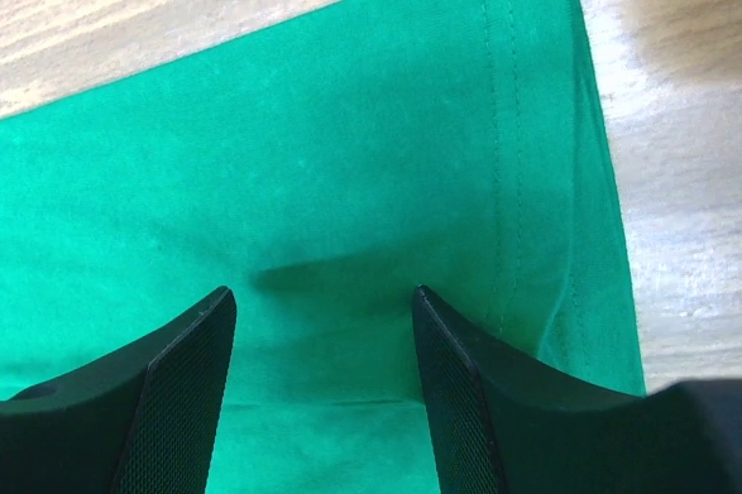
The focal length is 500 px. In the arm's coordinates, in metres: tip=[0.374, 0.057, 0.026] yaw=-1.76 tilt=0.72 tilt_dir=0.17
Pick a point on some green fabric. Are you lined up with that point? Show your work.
Green fabric: pixel (397, 138)
Spot straight below the gripper: (332, 286)
Gap right in the image: about 0.021 m
Gap up in the image: about 0.047 m
Image right, in the arm's axes = (cos(yaw), sin(yaw)) = (cos(-1.76), sin(-1.76)) = (-0.188, -0.982)
Image up, in the arm's axes = (-sin(yaw), cos(yaw)) = (0.982, -0.188)
Move = gap right * image right + gap up * image up = 0.021 * (-0.188, -0.982) + 0.047 * (0.982, -0.188) = (0.042, -0.029) m
Goal = tip + move = (0.374, 0.057) + (0.042, -0.029) = (0.416, 0.028) m
Length of the move = sqrt(0.042^2 + (-0.029)^2) = 0.051 m
Lined up (within 0.02 m)? 0.051 >= 0.02, so no
